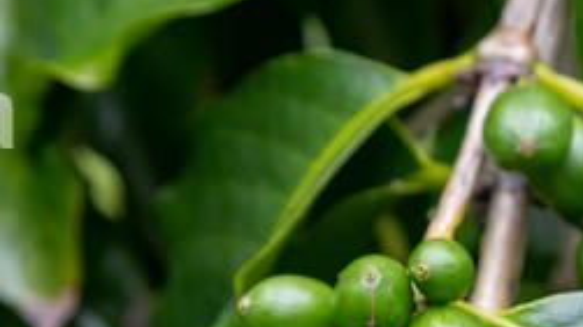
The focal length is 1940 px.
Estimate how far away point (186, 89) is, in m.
0.416
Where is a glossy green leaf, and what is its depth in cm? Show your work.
Location: (268, 170)
Edges: (161, 318), (365, 59)
Apparent size = sqrt((365 - 161)**2 + (318 - 59)**2) = 330 px
True size ~ 6.3 cm
Distance = focal length * true size / apparent size = 1940 * 6.3 / 330 = 37.0 cm
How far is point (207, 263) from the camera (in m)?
0.376
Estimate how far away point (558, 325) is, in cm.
29.9
